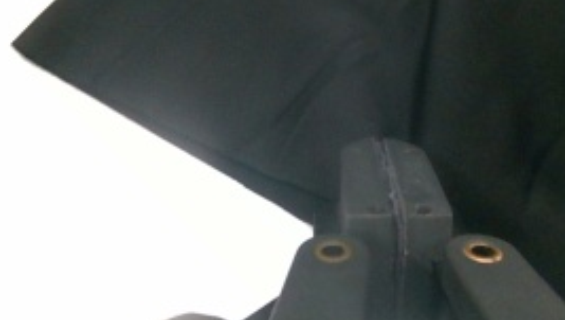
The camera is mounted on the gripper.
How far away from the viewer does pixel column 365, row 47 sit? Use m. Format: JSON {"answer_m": 0.126}
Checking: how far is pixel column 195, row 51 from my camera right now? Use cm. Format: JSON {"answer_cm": 13.6}
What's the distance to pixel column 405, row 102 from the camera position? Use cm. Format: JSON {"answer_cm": 11.9}
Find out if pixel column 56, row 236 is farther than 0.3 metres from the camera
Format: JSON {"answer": false}
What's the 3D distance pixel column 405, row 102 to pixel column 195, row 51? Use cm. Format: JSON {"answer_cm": 6.2}
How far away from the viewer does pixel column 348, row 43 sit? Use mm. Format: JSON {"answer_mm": 126}
